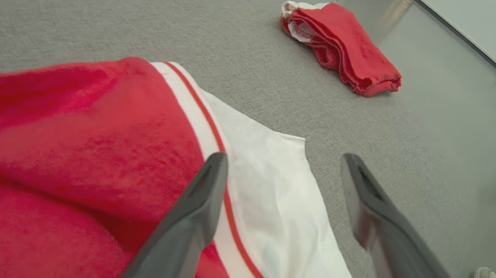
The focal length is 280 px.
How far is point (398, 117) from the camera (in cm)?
37.5
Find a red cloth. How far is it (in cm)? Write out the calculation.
Position in the image: (348, 54)
Edges: (302, 6), (391, 91)
Size in pixels = sqrt((391 - 302)^2 + (91 - 6)^2) = 123 px
Real size: about 15.9 cm
Distance from the camera = focal length * real size / size in pixels = 280 * 15.9 / 123 = 36.2 cm
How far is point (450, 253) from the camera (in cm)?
26.6
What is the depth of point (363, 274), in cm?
19.4
